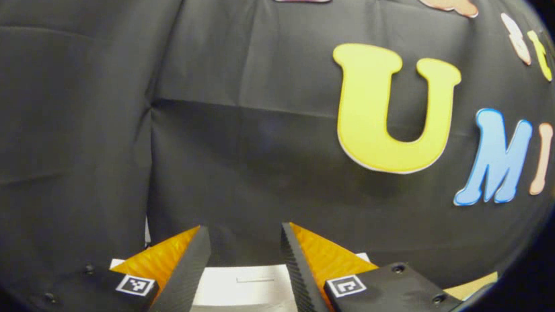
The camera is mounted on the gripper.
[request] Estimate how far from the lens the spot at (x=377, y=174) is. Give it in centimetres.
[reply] 50.6 cm
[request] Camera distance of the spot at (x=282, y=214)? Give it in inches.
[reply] 22.0 in
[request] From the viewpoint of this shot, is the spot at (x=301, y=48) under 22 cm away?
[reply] No
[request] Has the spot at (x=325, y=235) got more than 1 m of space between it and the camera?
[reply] No
